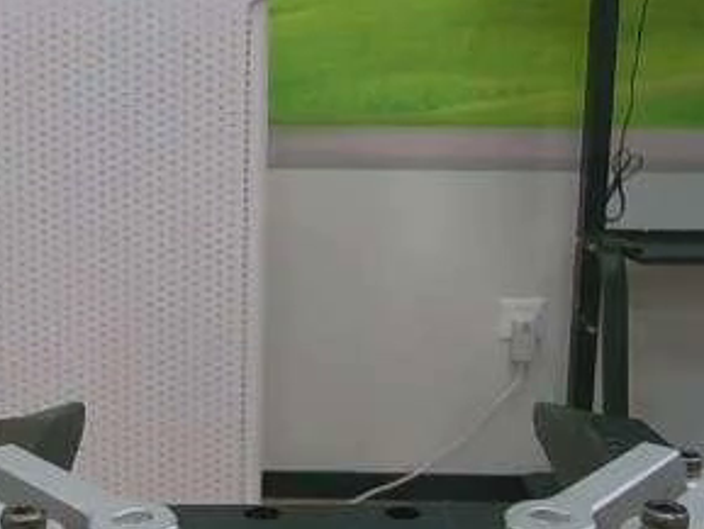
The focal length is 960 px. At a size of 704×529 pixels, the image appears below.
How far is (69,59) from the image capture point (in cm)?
128.2

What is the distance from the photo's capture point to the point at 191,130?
1.32 m

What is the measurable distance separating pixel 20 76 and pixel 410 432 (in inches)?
43.23

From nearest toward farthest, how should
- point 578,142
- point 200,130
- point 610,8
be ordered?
1. point 200,130
2. point 610,8
3. point 578,142

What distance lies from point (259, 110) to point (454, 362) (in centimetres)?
83.0

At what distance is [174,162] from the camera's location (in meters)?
1.33

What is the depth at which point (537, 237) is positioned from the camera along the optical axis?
1.93m

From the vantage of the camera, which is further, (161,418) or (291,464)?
(291,464)

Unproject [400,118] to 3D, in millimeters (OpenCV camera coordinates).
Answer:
(92, -283, 1857)

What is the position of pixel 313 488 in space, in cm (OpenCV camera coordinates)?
(-8.3, 45.6, 199.8)

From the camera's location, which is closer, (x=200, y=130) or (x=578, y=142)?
(x=200, y=130)

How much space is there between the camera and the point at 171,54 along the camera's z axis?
1.29m

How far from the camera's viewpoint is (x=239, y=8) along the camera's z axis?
4.229 ft

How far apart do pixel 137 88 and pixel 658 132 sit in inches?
42.10

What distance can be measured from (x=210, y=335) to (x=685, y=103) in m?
1.06

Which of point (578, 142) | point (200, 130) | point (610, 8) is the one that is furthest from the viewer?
point (578, 142)

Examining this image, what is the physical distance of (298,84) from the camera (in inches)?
71.96

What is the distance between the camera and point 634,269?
1956 millimetres

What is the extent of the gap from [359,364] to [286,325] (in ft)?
0.55

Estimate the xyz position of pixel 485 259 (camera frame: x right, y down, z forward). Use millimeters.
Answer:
(261, -12, 1931)

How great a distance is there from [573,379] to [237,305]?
768 millimetres

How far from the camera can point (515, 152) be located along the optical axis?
1.89 m
